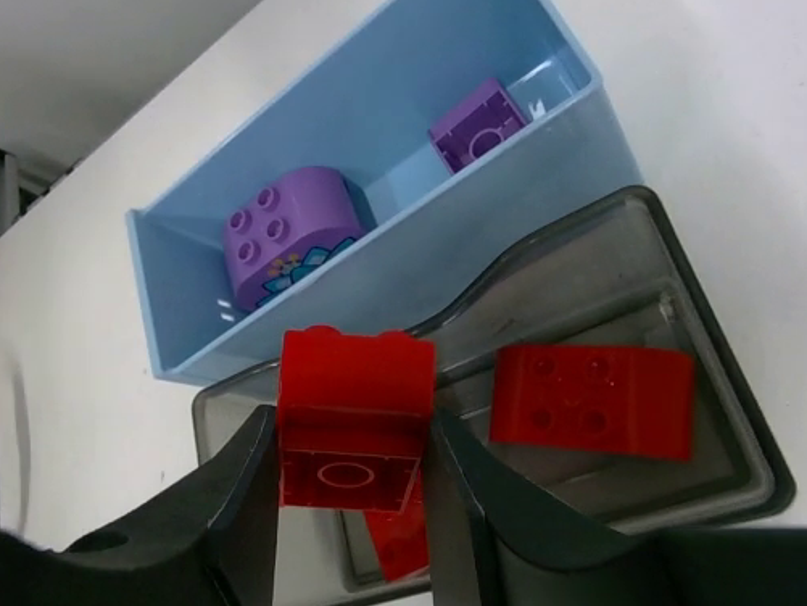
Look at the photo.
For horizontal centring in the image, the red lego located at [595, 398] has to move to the left.
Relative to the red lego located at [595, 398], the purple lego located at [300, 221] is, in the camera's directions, 4 inches left, 2 inches up and 2 inches forward.
